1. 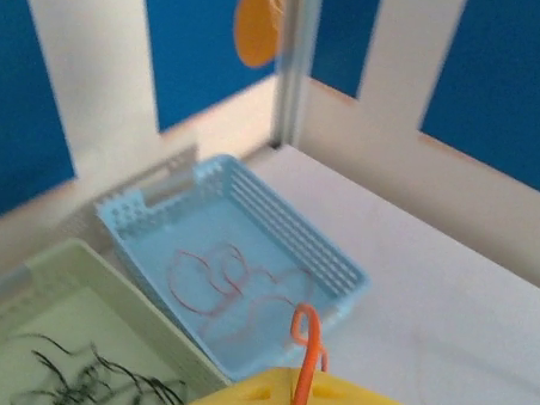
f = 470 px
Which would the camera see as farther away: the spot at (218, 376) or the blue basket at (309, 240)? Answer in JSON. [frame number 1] {"estimate": "blue basket at (309, 240)"}
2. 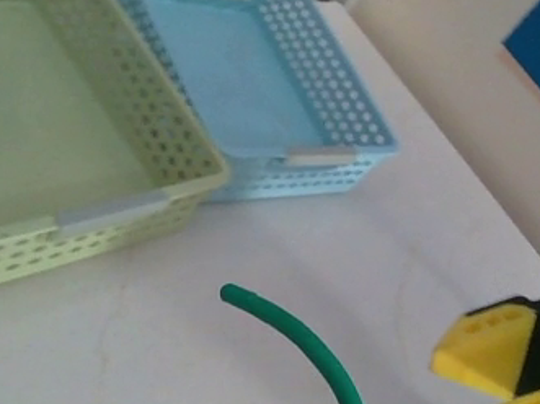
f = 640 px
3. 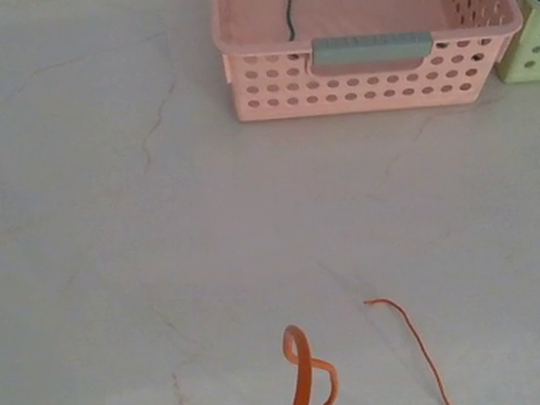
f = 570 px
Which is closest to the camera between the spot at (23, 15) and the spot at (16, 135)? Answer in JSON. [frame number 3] {"estimate": "spot at (16, 135)"}
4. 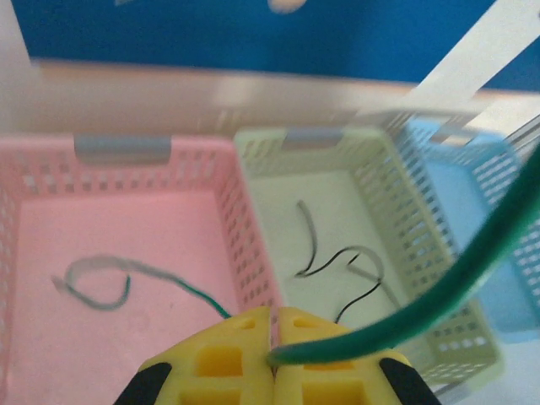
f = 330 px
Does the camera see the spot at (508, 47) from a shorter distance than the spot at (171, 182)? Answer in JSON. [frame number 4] {"estimate": false}
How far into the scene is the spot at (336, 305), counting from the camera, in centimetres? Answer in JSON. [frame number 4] {"estimate_cm": 37.2}
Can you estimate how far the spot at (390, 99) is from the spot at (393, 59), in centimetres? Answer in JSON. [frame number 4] {"estimate_cm": 7.7}
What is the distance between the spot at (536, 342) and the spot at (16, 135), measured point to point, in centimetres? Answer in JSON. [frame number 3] {"estimate_cm": 41.1}
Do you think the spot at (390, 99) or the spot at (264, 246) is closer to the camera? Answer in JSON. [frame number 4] {"estimate": "spot at (264, 246)"}
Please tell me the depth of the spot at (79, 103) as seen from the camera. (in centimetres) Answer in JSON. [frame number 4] {"estimate_cm": 29.4}
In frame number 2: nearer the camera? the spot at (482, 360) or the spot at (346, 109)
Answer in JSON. {"estimate": "spot at (482, 360)"}
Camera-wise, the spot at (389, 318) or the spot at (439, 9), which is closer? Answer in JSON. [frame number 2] {"estimate": "spot at (389, 318)"}
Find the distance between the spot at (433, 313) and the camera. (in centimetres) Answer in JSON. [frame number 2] {"estimate_cm": 62.2}
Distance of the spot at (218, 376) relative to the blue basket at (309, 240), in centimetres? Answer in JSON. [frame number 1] {"estimate_cm": 22.7}
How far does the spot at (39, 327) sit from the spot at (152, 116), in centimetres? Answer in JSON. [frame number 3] {"estimate_cm": 18.6}
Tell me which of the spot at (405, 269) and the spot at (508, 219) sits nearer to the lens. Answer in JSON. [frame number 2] {"estimate": "spot at (405, 269)"}
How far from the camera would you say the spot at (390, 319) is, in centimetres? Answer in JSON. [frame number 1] {"estimate_cm": 60.7}
